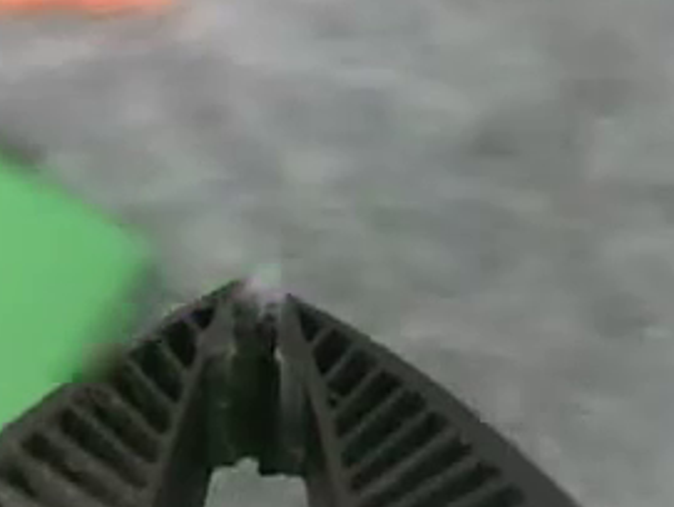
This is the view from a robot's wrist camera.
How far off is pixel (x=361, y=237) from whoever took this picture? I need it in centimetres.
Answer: 15.4
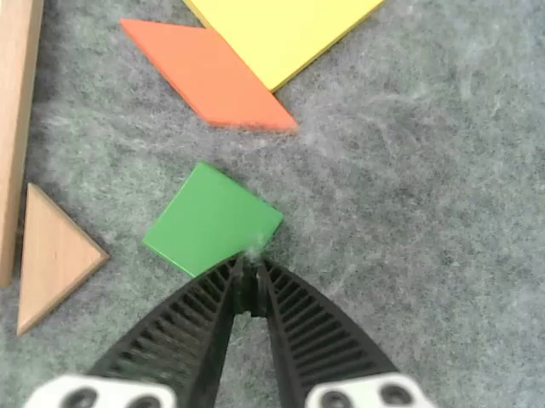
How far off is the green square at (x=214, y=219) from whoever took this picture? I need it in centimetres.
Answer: 13.2
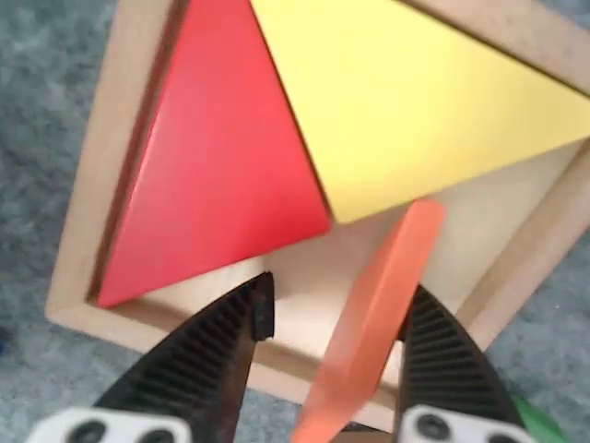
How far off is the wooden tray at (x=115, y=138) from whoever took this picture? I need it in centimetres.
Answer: 9.7
